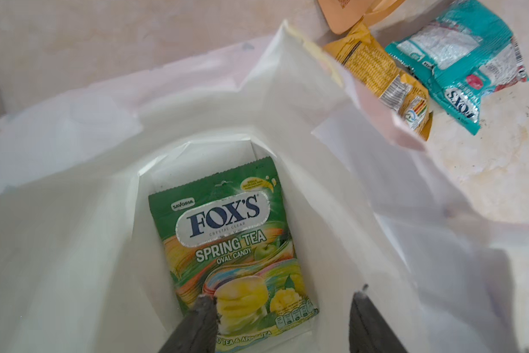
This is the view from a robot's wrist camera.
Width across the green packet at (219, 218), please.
12.0 centimeters

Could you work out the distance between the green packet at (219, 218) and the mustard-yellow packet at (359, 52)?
22.1 centimeters

